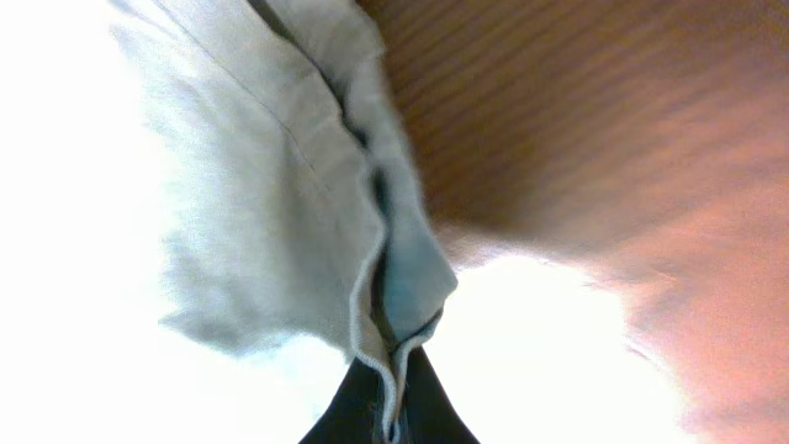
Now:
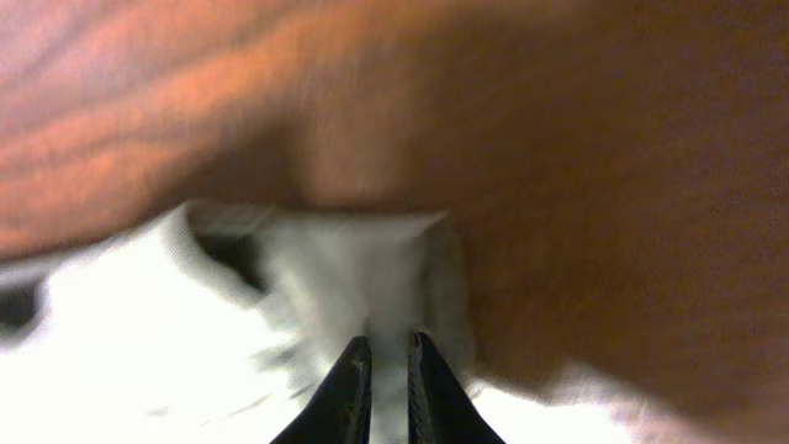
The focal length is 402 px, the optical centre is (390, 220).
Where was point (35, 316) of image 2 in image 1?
out of view
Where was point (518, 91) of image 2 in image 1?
out of view
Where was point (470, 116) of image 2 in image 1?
out of view
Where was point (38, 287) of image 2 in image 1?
out of view
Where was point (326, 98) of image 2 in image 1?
out of view
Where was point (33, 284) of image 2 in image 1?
out of view
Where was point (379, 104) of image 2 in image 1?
out of view
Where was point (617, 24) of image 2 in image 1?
out of view
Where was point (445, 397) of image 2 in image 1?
on the gripper
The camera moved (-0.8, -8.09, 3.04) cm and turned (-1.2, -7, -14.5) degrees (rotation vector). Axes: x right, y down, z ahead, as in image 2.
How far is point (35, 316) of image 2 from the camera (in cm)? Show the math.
In image 1: out of view, so can't triangulate
Depth by eye ≈ 15.9 cm
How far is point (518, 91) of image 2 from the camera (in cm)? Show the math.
In image 1: out of view, so can't triangulate
Depth by eye ≈ 8.9 cm
